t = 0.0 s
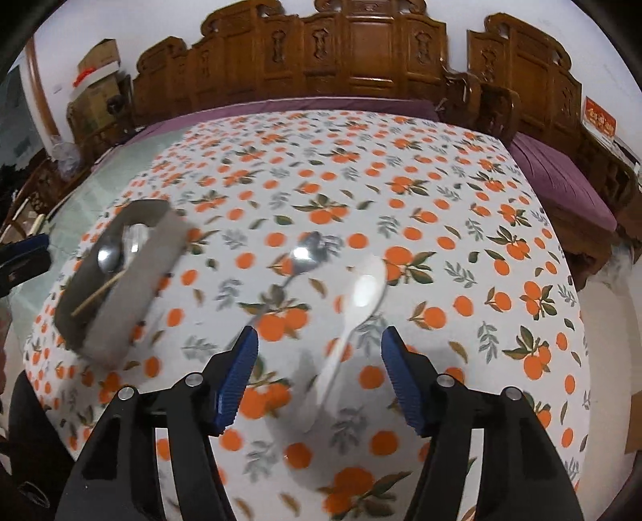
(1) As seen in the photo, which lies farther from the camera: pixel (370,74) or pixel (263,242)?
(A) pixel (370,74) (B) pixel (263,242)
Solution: (A) pixel (370,74)
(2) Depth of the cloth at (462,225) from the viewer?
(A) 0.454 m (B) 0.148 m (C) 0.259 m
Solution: (C) 0.259 m
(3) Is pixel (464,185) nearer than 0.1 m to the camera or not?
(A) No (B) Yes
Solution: (A) No
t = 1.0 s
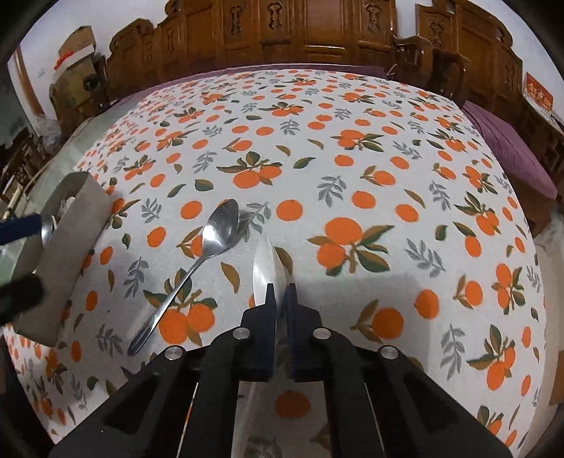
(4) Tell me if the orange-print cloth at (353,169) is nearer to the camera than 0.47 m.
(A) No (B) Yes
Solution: (B) Yes
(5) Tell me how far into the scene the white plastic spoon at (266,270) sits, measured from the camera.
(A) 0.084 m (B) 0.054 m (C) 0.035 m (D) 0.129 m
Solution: (D) 0.129 m
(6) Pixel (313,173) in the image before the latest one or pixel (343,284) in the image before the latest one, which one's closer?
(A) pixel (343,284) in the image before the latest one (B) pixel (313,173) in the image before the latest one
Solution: (A) pixel (343,284) in the image before the latest one
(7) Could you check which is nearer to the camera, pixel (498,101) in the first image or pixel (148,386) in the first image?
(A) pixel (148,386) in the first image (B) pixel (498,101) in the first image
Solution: (A) pixel (148,386) in the first image
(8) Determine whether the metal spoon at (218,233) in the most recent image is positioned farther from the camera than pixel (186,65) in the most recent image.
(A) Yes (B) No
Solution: (B) No
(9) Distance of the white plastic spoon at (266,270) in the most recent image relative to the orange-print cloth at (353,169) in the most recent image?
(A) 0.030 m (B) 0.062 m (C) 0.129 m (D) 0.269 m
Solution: (C) 0.129 m
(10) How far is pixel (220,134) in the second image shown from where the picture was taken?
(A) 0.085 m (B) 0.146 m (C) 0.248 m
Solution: (C) 0.248 m
